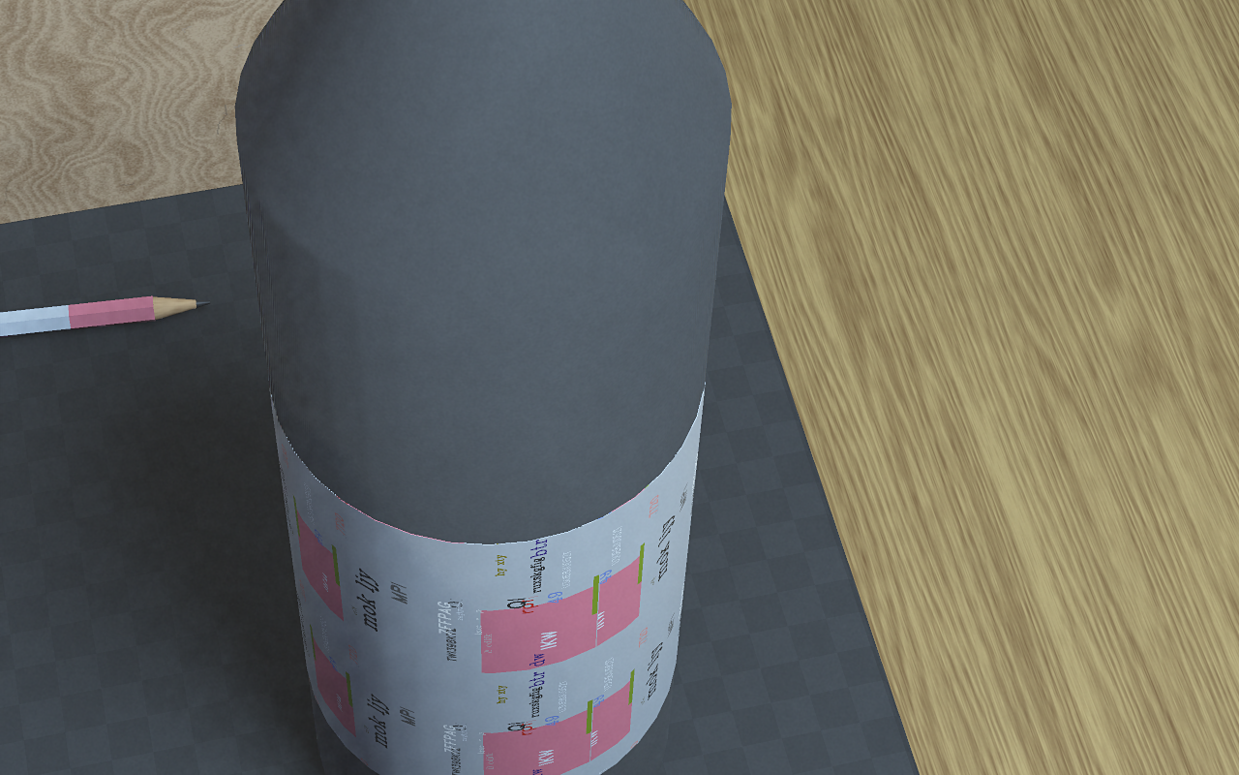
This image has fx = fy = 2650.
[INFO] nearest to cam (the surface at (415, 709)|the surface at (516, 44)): the surface at (516, 44)
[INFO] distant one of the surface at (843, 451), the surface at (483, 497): the surface at (843, 451)
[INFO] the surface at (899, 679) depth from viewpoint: 146.0cm
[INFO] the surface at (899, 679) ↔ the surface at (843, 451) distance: 15.1cm
